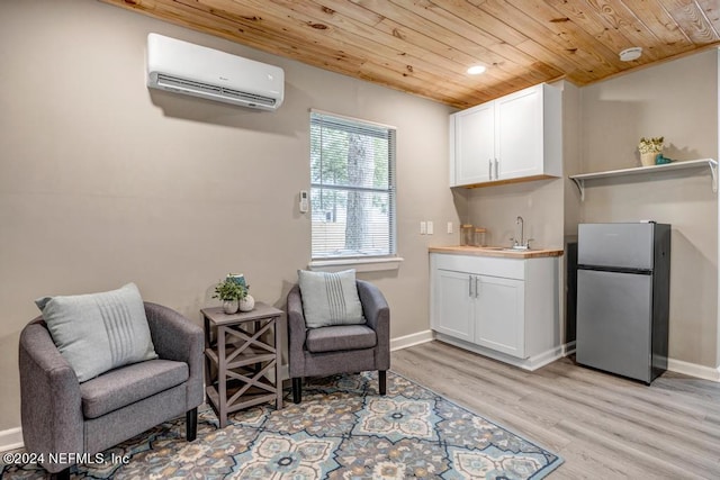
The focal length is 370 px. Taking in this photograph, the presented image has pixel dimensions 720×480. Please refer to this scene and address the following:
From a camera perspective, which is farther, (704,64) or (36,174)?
(704,64)

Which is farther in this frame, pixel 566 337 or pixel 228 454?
pixel 566 337

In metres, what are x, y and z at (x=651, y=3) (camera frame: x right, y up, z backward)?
(1.79, 1.45, -2.29)

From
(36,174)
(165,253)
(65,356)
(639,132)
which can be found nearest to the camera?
(65,356)

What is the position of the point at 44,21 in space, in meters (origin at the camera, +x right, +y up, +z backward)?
(-1.78, 1.23, -2.10)

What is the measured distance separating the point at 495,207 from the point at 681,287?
168 centimetres

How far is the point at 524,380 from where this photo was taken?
9.55ft

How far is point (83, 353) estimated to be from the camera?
71.1 inches

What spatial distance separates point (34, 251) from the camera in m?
2.08

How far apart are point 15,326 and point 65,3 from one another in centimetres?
186

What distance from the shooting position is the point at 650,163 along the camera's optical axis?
3.03 meters

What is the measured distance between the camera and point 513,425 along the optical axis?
7.34ft

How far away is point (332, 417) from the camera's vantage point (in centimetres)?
233

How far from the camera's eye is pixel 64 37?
2148mm

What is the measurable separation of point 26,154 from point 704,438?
13.4 feet

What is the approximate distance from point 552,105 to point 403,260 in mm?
1943

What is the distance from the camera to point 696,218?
2.93 metres

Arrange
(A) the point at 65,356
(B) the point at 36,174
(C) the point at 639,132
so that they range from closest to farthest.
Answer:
(A) the point at 65,356 < (B) the point at 36,174 < (C) the point at 639,132

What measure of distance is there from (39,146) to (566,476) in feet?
10.7

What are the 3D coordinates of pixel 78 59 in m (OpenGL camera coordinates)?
(-1.66, 1.07, -2.19)

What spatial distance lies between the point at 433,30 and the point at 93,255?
265cm

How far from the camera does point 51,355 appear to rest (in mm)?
1623

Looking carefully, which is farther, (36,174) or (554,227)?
(554,227)
